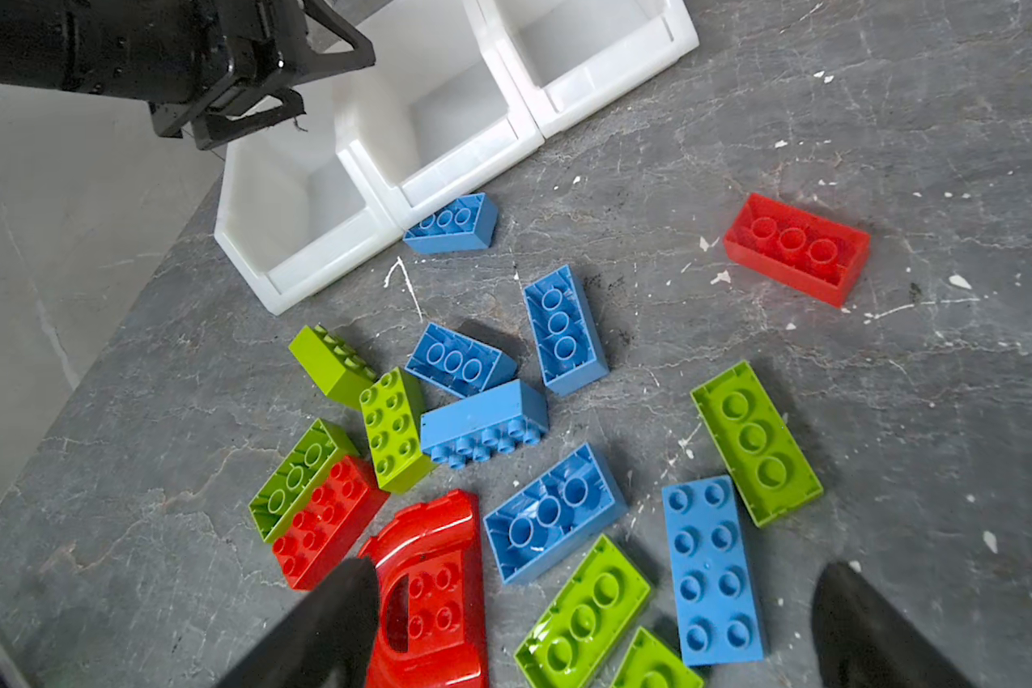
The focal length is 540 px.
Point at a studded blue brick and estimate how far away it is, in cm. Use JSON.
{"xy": [573, 360], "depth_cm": 29.3}
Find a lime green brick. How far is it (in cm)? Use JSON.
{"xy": [767, 465], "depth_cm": 23.7}
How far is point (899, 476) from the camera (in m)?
0.229
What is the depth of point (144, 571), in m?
0.380
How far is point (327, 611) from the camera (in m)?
0.078
